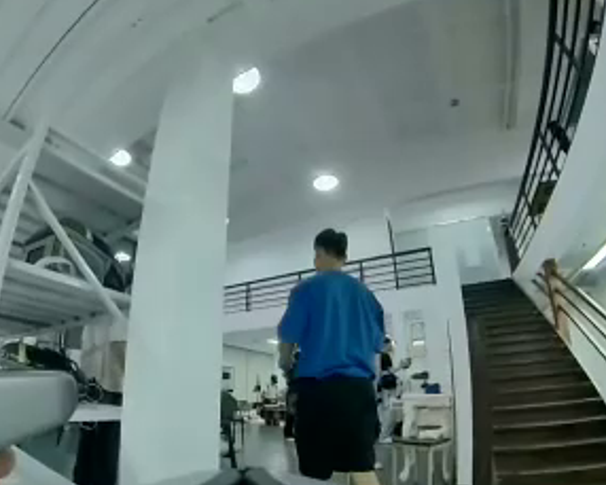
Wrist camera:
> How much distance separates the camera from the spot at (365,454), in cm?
118.7
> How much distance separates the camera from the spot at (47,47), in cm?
140.2
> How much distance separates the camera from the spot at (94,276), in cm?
89.2
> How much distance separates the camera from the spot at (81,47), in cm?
148.0
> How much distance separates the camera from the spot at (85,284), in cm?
88.5
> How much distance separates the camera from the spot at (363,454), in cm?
118.0
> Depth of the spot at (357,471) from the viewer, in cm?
114.5
